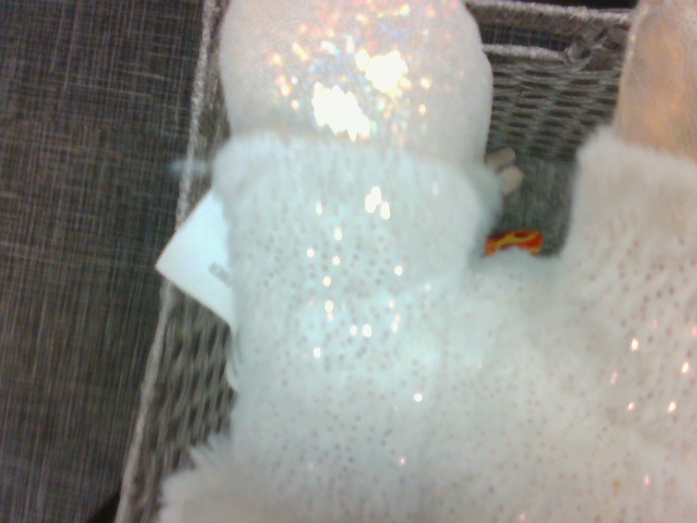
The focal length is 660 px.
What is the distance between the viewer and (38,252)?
0.434m

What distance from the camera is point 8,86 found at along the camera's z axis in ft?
1.416

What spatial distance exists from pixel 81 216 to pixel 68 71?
93mm

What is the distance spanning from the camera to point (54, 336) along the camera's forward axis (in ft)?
1.422

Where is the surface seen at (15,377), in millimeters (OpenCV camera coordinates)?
(-217, 80, 434)

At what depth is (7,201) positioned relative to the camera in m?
0.434

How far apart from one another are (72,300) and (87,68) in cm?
15.0

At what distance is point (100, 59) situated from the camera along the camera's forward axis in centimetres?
42.5

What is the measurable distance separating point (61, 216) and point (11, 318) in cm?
7.5

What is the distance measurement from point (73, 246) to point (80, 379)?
8.6 cm

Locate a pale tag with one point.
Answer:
(203, 259)

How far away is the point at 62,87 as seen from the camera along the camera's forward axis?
1.406 feet

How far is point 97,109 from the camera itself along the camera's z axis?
42.6cm

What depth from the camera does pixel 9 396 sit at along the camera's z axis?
1.420 ft

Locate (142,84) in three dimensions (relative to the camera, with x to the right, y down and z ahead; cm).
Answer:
(-13.2, -10.8, 42.1)
